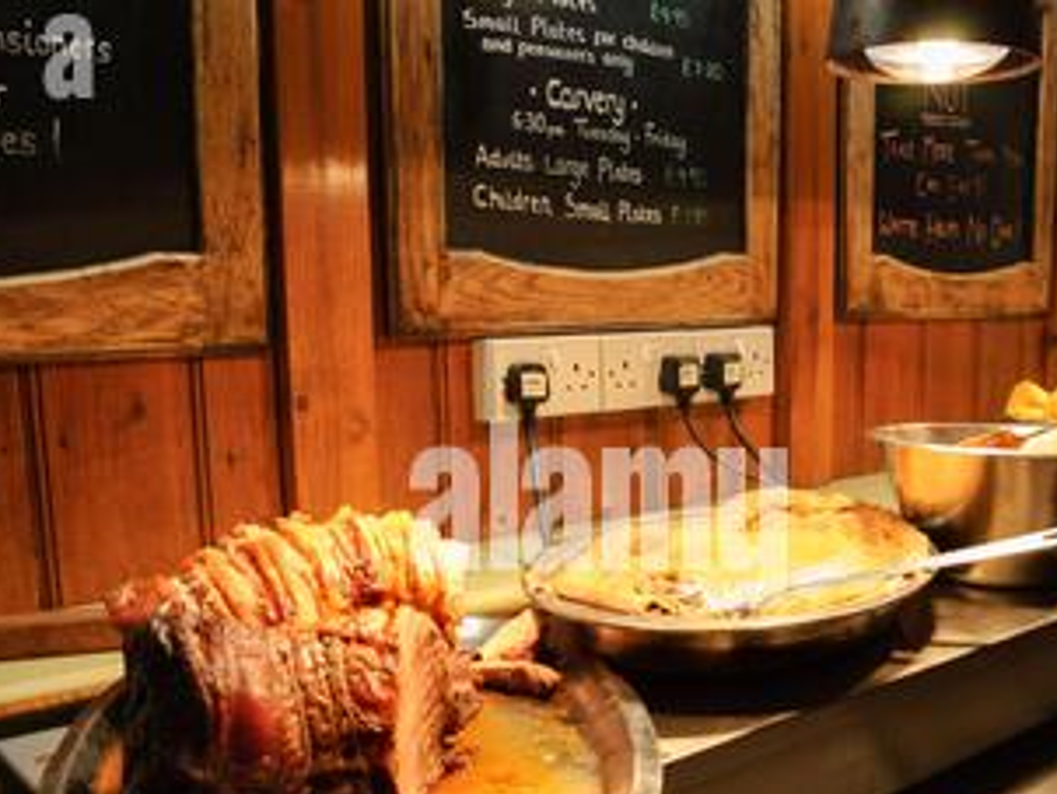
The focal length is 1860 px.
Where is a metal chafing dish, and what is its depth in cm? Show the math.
Location: (708, 631)
Endpoints: (533, 606), (887, 634)
Size in the image = sqrt((887 - 533)**2 + (634 - 606)**2) = 355 px
Real size ~ 31.1 cm
Distance from the camera = focal length * real size / size in the image = 1860 * 31.1 / 355 = 162.9 cm
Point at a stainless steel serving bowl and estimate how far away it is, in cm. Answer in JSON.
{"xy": [1006, 494], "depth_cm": 198.1}
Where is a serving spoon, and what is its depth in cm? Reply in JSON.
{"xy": [911, 568], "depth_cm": 175.9}
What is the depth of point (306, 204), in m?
2.006
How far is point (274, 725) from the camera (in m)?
1.365
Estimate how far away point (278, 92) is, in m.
1.967
